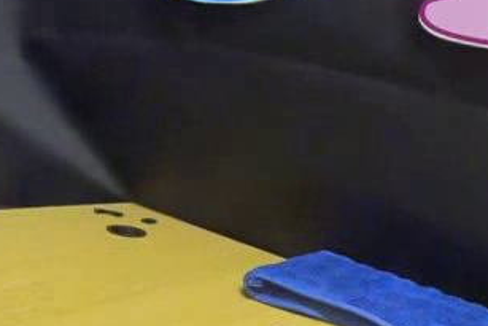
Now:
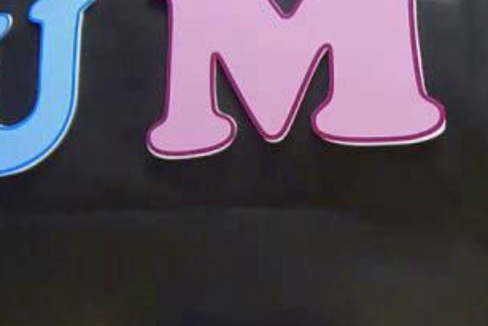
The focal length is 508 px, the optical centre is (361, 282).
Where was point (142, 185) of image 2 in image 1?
[394, 55]
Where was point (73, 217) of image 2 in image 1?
[296, 70]
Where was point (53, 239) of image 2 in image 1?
[260, 88]
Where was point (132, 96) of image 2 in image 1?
out of view
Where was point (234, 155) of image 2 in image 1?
out of view
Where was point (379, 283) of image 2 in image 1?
out of view
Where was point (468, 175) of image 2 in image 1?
out of view
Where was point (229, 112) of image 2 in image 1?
out of view
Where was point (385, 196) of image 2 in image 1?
out of view
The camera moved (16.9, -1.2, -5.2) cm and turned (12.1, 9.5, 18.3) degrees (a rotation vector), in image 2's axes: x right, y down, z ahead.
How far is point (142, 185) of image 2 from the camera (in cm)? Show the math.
In image 1: (394, 55)
Lens distortion: too large to triangulate
Depth by eye: about 62.8 cm
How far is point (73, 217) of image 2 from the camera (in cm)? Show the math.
In image 1: (296, 70)
Lens distortion: too large to triangulate
Depth by eye: about 64.8 cm
